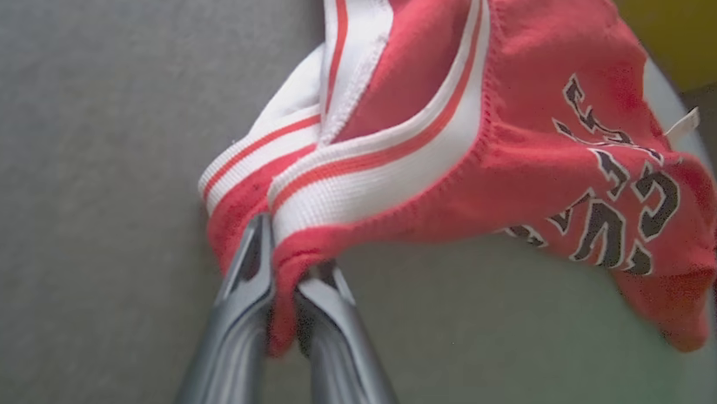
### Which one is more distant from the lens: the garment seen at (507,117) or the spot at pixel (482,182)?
garment seen at (507,117)

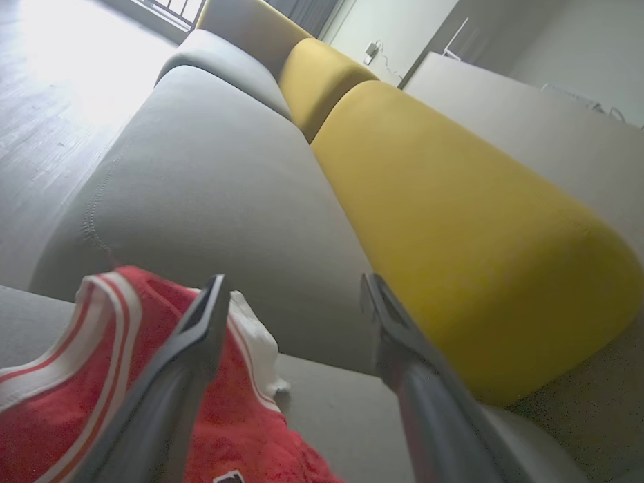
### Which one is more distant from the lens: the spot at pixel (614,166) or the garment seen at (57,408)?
spot at pixel (614,166)

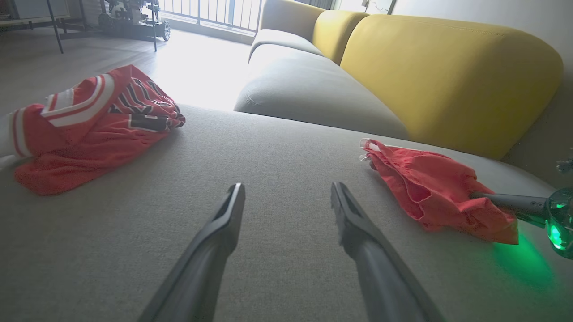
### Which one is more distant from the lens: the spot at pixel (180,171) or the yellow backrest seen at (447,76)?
yellow backrest seen at (447,76)

